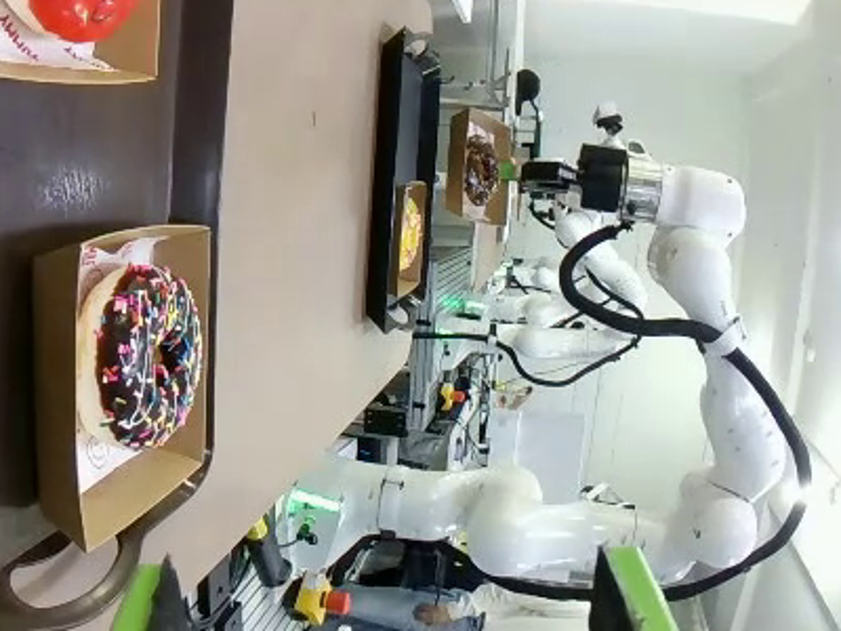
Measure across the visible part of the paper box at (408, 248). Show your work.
Real span ≈ 16.3 cm
Opposite edges: (405, 296), (413, 180)
Apparent span = √((413 − 405)² + (296 − 180)²) = 116 px
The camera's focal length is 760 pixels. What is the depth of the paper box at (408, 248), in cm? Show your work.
Distance from the camera = focal length × real span ÷ apparent span = 760 × 16.3 ÷ 116 = 106.8 cm
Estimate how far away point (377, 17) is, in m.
0.86
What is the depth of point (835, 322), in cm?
306.4
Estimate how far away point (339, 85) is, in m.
0.74
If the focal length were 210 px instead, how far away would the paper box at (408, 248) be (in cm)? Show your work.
Distance from the camera = focal length × real span ÷ apparent span = 210 × 16.3 ÷ 116 = 29.5 cm
